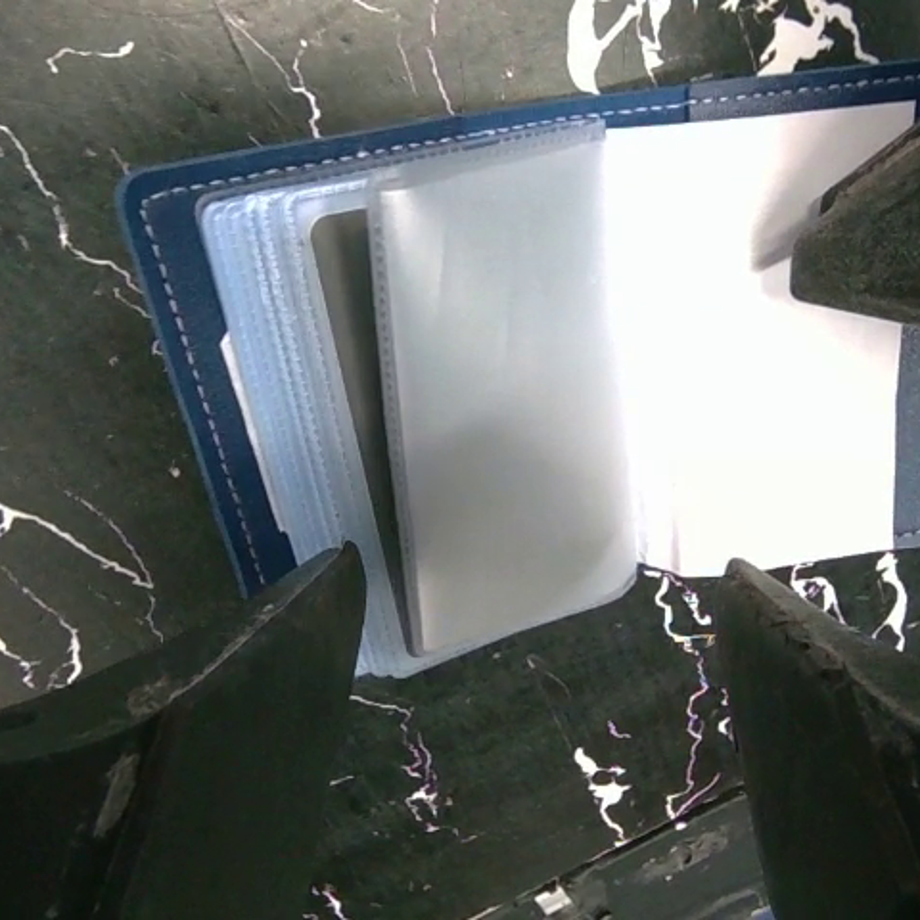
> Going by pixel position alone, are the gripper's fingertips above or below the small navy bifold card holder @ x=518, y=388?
below
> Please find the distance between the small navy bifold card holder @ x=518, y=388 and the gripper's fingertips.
approx. 3.2 centimetres
